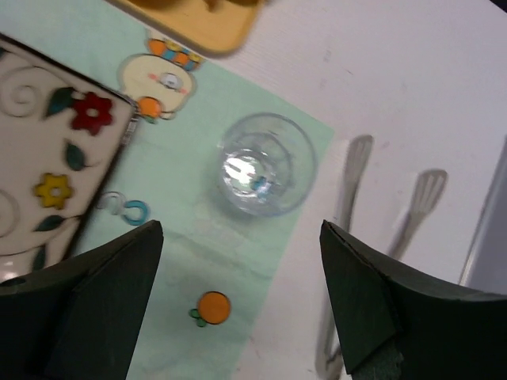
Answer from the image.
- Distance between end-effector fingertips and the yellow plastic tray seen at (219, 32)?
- 26.2 centimeters.
